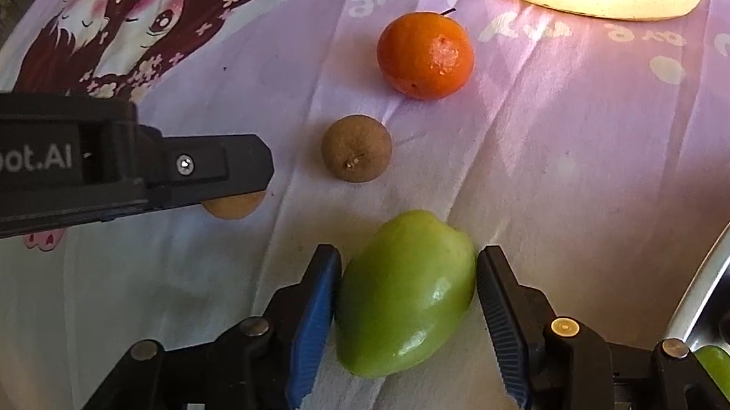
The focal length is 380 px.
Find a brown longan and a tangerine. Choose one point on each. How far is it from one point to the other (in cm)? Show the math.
Brown longan: at (357, 148), depth ≈ 13.3 cm
Tangerine: at (426, 55), depth ≈ 13.6 cm
Gap across the image ≈ 4.2 cm
Depth gap = 13.6 - 13.3 = 0.3 cm
Total distance = √(gap across the image² + depth gap²) = √(4.2² + 0.3²) = 4.2 cm
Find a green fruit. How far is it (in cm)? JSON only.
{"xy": [405, 293], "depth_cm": 9.5}
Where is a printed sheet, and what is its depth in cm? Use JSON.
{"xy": [554, 150], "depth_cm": 13.9}
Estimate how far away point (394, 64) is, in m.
0.143
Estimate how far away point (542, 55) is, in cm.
15.9
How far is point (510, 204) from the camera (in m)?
0.134
